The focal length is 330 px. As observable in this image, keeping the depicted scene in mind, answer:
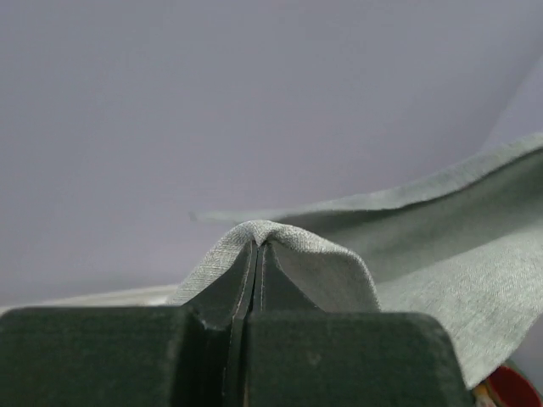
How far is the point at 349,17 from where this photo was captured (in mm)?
534

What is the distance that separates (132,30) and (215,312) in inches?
19.34

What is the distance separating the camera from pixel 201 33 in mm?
477

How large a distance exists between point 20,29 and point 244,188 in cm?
41.9

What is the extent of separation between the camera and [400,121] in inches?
28.35

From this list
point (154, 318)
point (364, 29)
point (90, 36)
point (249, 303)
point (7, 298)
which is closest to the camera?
point (154, 318)

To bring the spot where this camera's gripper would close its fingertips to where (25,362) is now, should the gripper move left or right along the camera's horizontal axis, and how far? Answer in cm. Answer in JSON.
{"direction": "left", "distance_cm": 1.7}

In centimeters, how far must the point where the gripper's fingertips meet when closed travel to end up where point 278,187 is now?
57.5

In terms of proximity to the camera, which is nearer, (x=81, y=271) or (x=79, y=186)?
(x=79, y=186)

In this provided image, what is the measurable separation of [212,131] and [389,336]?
1.904 feet

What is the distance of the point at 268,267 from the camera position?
110mm

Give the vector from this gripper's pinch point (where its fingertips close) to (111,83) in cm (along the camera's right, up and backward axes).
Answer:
(-22.9, 19.9, -32.9)

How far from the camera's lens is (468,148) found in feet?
2.845

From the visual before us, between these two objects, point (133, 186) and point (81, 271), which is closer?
point (133, 186)

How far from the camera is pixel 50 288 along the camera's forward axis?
26.69 inches

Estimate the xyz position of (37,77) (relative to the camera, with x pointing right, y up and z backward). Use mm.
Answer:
(-319, 175, -443)

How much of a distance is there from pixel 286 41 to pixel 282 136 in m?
0.170

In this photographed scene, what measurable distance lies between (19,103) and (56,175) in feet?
0.400

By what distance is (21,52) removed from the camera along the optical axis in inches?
16.61

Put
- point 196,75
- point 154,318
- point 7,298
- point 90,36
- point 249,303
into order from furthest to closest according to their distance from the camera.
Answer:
point 7,298 > point 196,75 > point 90,36 > point 249,303 > point 154,318

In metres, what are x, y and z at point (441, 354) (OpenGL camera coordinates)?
(0.016, -0.014, -0.031)

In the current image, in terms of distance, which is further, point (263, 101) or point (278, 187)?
point (278, 187)

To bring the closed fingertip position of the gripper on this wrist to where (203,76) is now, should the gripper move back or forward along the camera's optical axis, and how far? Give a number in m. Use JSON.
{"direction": "forward", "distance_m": 0.367}

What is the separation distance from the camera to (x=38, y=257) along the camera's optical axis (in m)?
0.620

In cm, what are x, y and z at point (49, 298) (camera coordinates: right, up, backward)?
(-47.3, -19.3, -69.3)

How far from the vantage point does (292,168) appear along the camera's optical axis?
0.699 metres

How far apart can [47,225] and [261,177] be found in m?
0.402
